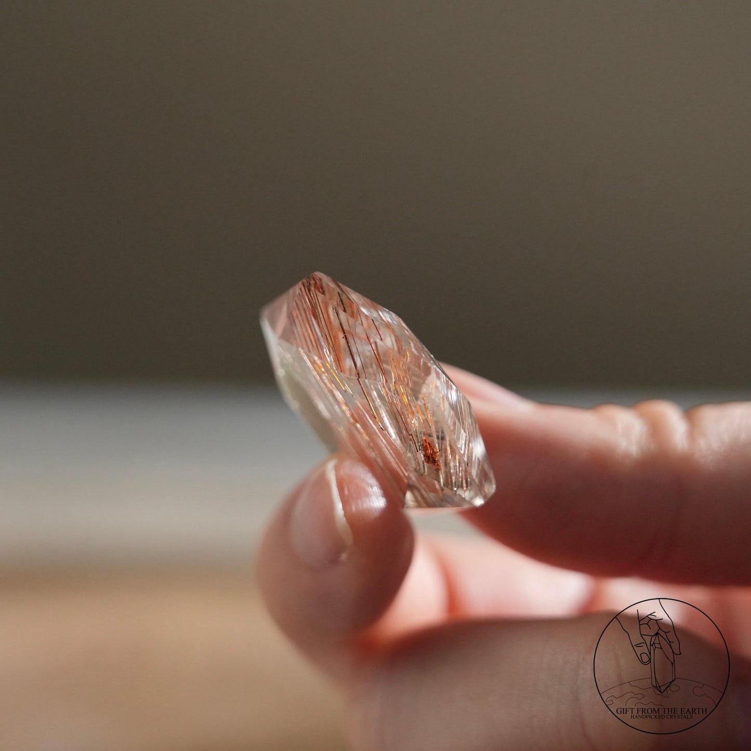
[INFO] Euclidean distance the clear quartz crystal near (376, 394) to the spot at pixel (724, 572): 5 centimetres
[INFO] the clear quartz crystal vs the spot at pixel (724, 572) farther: the spot at pixel (724, 572)
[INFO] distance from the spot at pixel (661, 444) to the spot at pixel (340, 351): 4 centimetres
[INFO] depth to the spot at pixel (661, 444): 13 centimetres
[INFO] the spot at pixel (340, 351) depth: 11 centimetres
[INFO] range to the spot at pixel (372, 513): 12 centimetres
